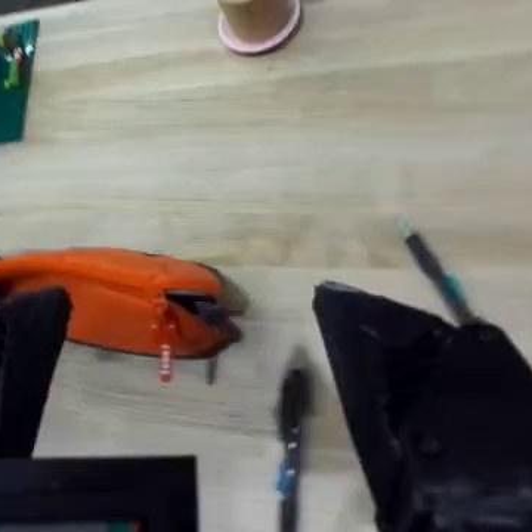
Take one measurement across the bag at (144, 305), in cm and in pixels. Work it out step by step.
Actual size ≈ 18.0 cm
Endpoints: (26, 252), (229, 344)
Apparent size = sqrt((229 - 26)^2 + (344 - 252)^2) = 223 px
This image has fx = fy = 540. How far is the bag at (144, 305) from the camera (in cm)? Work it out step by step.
Distance from the camera = focal length * actual size / apparent size = 540 * 18.0 / 223 = 43.6 cm
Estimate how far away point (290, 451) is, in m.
0.398
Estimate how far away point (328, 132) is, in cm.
46.7
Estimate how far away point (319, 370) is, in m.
0.413
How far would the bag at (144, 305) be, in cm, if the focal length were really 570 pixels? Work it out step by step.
Distance from the camera = focal length * actual size / apparent size = 570 * 18.0 / 223 = 46.0 cm
